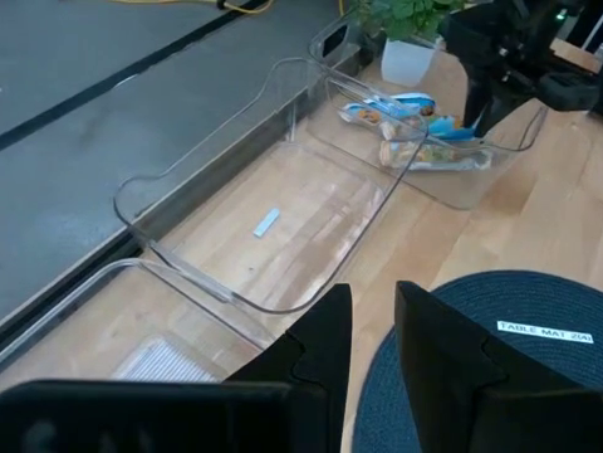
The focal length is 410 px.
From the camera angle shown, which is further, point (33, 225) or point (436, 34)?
point (33, 225)

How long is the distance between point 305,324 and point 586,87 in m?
0.397

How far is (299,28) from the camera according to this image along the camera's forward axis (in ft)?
7.550

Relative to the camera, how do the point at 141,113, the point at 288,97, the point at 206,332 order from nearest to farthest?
1. the point at 206,332
2. the point at 288,97
3. the point at 141,113

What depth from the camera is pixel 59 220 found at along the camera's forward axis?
1.451m

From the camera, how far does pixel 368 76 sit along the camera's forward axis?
59.5cm

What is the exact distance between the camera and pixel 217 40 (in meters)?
2.147

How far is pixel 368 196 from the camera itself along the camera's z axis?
0.467 metres

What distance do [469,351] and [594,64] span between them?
0.819 metres

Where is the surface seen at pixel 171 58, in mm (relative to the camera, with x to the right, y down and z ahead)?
(-634, -821, 2027)

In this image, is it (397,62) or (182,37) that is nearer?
(397,62)

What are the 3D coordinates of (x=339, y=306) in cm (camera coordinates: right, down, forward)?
(0.8, 1.7, 8.8)

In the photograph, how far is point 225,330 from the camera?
36.1cm

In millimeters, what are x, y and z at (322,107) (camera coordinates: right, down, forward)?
(28, -159, 548)

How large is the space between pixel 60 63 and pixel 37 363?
2.027m

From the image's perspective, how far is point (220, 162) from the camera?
445 millimetres

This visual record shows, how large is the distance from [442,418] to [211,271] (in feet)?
1.123

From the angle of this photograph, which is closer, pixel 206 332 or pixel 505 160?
pixel 206 332

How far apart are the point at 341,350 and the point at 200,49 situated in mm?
2272

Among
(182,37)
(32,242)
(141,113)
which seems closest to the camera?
(32,242)

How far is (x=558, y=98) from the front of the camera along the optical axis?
347mm

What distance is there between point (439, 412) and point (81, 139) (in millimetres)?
1885

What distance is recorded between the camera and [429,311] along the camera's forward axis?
0.277 ft
